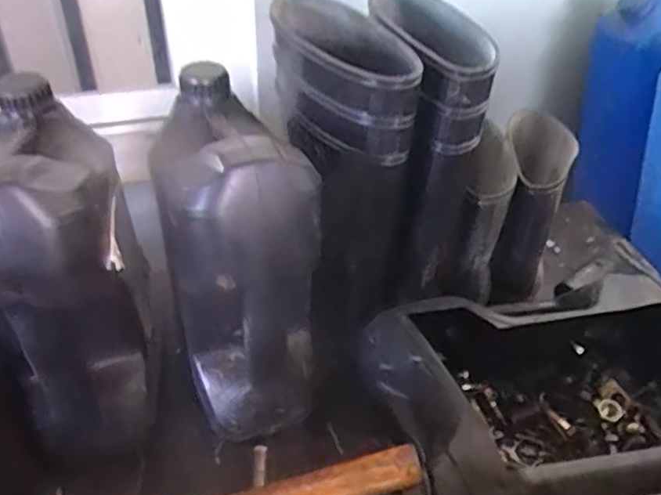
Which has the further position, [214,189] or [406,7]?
[406,7]

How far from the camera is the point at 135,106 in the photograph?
1.013 meters

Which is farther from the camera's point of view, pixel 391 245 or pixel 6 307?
pixel 391 245

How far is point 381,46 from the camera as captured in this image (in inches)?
22.13

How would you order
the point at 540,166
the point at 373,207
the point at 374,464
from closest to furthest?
1. the point at 374,464
2. the point at 373,207
3. the point at 540,166

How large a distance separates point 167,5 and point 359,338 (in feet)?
2.274

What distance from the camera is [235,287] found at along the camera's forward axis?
0.475 m

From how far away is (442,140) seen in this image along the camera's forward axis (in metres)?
0.530

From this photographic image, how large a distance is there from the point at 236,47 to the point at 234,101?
720 millimetres

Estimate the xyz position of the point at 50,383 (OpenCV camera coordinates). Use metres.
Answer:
(-0.255, 0.124, 0.556)

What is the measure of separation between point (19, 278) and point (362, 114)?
11.24 inches

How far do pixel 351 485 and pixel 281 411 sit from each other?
120mm

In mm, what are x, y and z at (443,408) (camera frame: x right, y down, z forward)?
(99, 141, 535)

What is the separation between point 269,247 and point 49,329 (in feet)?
0.623

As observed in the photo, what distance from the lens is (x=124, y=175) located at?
1.091m

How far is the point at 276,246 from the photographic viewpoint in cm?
47.2

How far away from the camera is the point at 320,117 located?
0.534 metres

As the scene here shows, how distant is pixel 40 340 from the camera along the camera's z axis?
498mm

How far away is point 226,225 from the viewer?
0.457 metres

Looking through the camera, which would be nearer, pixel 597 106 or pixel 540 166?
pixel 540 166

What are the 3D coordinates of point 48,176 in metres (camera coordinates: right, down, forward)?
(-0.199, -0.050, 0.432)

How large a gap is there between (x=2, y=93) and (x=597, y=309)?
0.586 meters

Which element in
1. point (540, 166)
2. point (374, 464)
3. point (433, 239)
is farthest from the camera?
point (540, 166)
